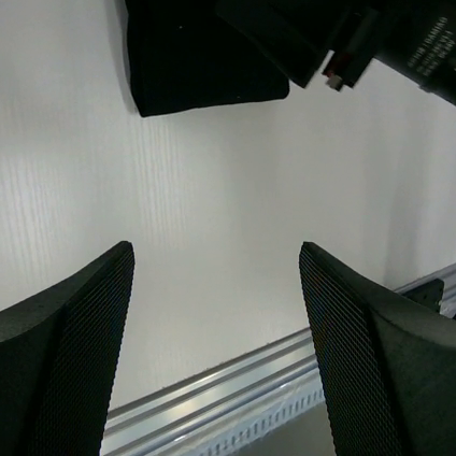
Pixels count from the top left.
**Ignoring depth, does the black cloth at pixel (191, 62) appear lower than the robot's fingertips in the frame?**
No

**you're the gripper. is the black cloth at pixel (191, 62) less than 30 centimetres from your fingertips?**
Yes

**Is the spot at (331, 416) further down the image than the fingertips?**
Yes

